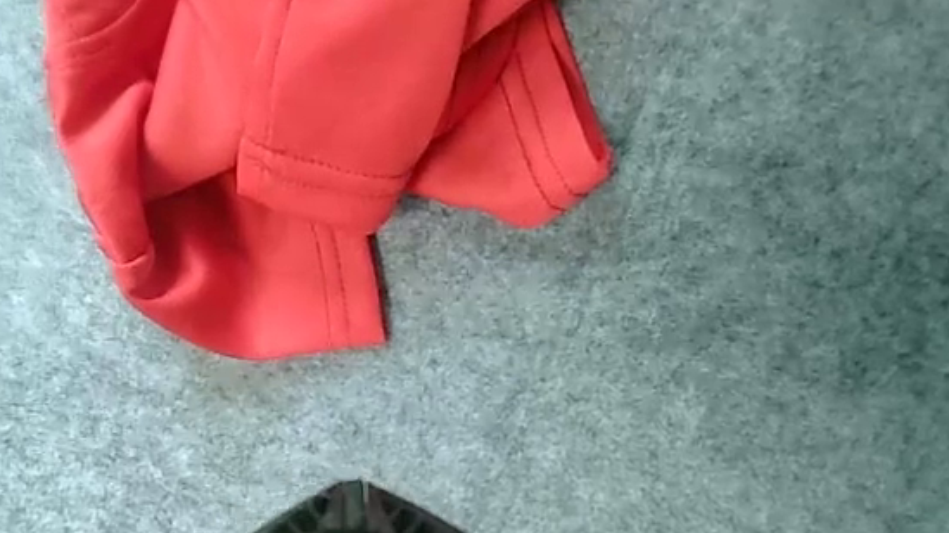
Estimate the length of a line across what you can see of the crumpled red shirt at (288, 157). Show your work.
Real size ≈ 15.1 cm
Endpoints: (64, 157), (611, 157)
Size in pixels = 611 − 64 = 547 px
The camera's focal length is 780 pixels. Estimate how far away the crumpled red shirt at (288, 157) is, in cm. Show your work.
Distance from the camera = focal length × real size ÷ size in pixels = 780 × 15.1 ÷ 547 = 21.5 cm
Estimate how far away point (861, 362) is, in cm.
23.0
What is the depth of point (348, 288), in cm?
25.0
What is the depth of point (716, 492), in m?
0.24
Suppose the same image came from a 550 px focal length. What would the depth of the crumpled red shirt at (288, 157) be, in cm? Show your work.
Distance from the camera = focal length × real size ÷ size in pixels = 550 × 15.1 ÷ 547 = 15.2 cm
